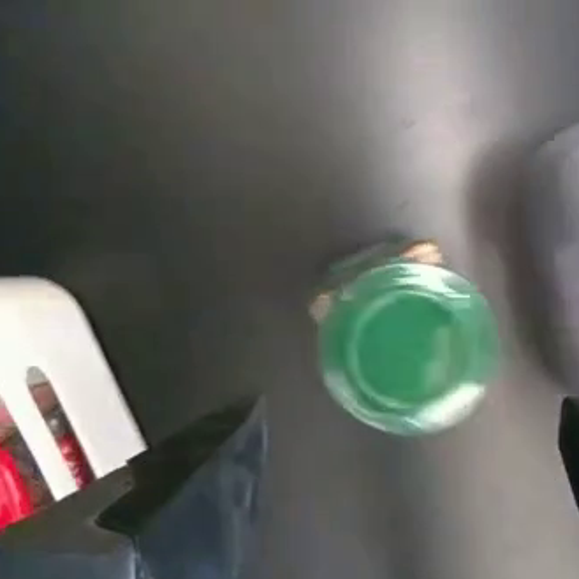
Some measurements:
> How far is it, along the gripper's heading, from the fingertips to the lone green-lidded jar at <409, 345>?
Around 24 mm
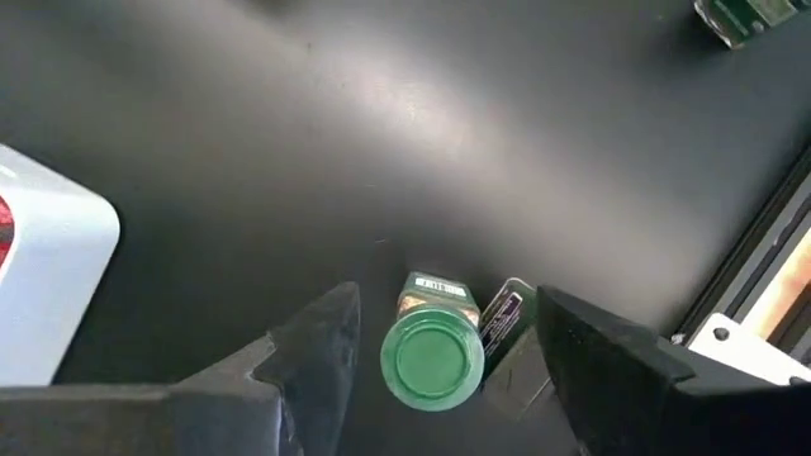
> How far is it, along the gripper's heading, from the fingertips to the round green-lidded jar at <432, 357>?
Around 46 mm
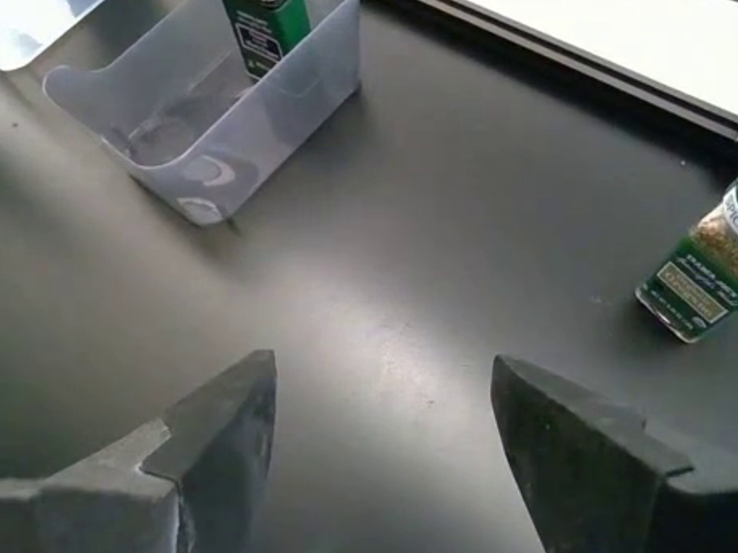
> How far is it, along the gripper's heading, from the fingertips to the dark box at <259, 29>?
Around 310 mm
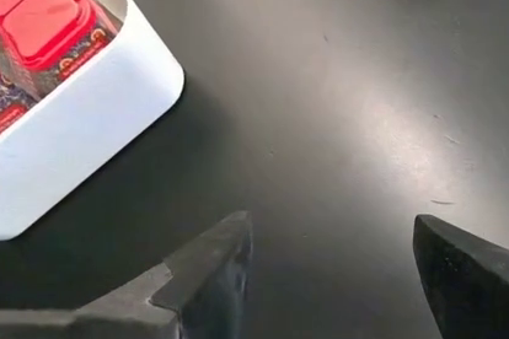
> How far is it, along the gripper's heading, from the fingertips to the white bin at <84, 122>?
Around 123 mm
